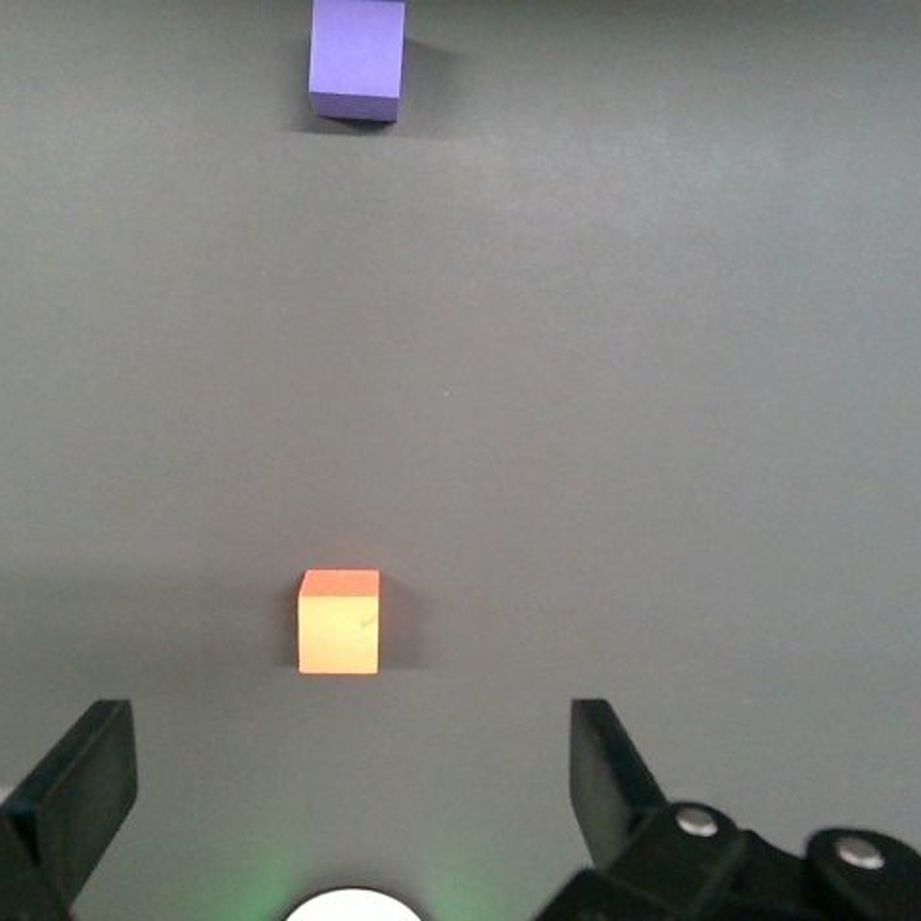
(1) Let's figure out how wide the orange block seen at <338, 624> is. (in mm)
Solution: Probably around 62 mm.
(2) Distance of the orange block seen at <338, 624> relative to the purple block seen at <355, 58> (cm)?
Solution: ~39.6 cm
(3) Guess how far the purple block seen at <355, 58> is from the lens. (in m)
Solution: I'd say 0.489 m.
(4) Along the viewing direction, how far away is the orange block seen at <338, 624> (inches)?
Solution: The depth is 21.9 in.
